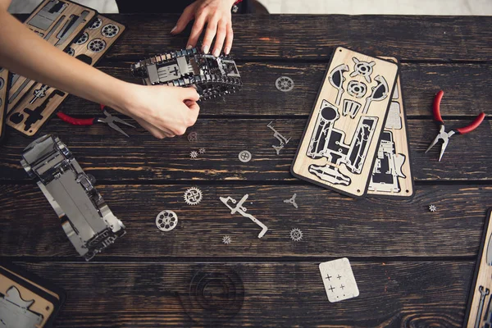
**Please compute the straight-line distance between the metal model part at (71, 197) and the red-handled pliers at (95, 120). [cm]**
13.0 cm or so.

**I'd like to know the width of the metal model part at (71, 197). [cm]**
Approximately 6.8 cm.

**How wide is the white paper card at (339, 280) from the gripper's point of view? [cm]**
Probably around 5.7 cm.

**What depth does the camera see the cut-out wooden part at (347, 123) at? [cm]**
That's 73.5 cm.

